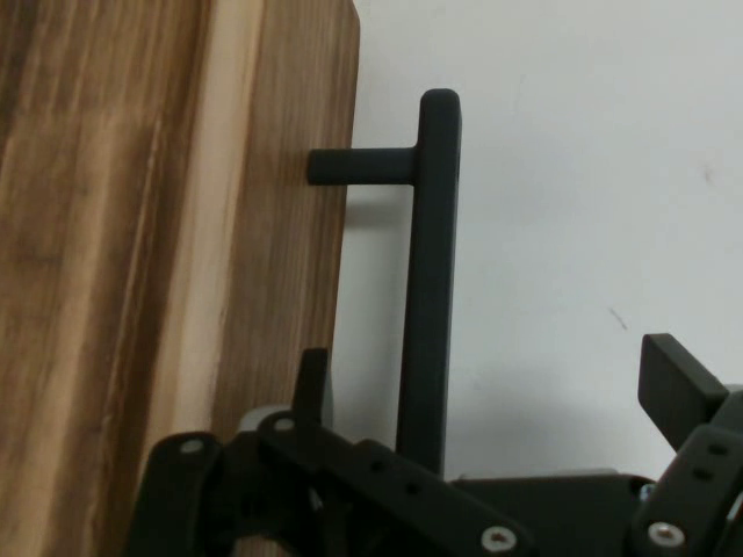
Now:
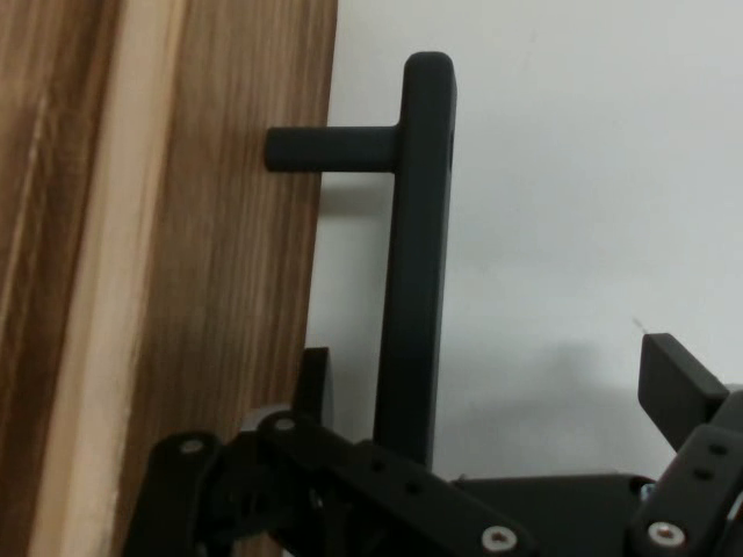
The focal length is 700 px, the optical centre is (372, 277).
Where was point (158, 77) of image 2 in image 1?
[238, 106]
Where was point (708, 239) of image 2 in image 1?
[670, 243]
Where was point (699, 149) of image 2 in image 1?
[661, 169]
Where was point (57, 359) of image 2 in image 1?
[165, 317]
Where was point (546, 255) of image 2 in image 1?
[536, 257]
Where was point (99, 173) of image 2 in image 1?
[194, 179]
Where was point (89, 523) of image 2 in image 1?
hidden
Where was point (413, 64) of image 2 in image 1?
[428, 98]
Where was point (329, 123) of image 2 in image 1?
[353, 147]
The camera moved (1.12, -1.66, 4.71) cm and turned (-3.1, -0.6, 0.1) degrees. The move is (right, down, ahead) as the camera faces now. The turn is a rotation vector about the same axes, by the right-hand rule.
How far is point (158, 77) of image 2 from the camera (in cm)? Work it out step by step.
Match in image 1: (238, 106)
Lens distortion: small
Corrected for the turn = (238, 106) rotated by (3.1, 0.6, -0.1) degrees = (243, 66)
Disparity in x = 243 - 158 = 85 px
Pixels from centre = 243 - 372 = -129 px
Depth = (focal length * move right - pixels from centre * move ahead) / disparity = (700 * 1.12 - (-129) * 4.71) / 85 = (784 - (-607.59)) / 85 = 1391.59 / 85 = 16.4 cm
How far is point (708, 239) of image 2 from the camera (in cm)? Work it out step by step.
Match in image 1: (670, 243)
Lens distortion: small
Corrected for the turn = (670, 243) rotated by (3.1, 0.6, -0.1) degrees = (680, 204)
Disparity in y = 204 - 239 = -35 px
Pixels from centre = 204 - 277 = -73 px
Depth = (focal length * move down - pixels from centre * move ahead) / disparity = (700 * (-1.66) - (-73) * 4.71) / (-35) = (-1162 - (-343.83)) / (-35) = -818.17 / (-35) = 23.4 cm
